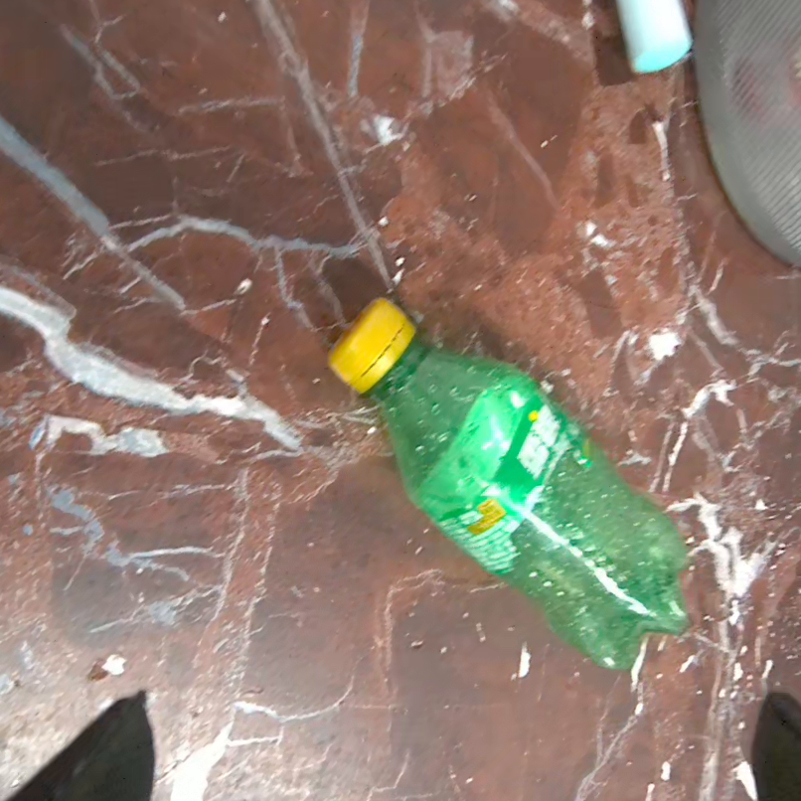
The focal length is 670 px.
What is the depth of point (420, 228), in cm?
26.5
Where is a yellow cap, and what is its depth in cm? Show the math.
Location: (373, 348)
Opposite edges: (343, 379), (402, 311)
Span in pixels = sqrt((402 - 343)**2 + (379 - 311)**2) = 90 px
Actual span ~ 3.0 cm
Distance = focal length * actual span / span in pixels = 670 * 3.0 / 90 = 22.3 cm
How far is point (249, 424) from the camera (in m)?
0.231
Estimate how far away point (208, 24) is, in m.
0.222
